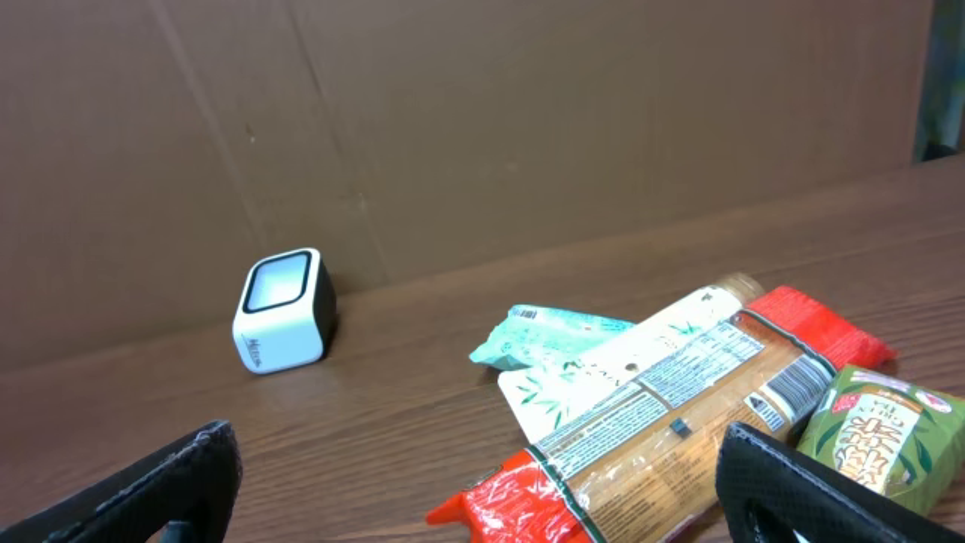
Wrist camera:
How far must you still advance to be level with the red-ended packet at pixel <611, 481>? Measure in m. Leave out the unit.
0.109
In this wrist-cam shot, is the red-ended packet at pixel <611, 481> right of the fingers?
Yes
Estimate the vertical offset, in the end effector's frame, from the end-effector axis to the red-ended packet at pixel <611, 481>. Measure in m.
down by 0.130
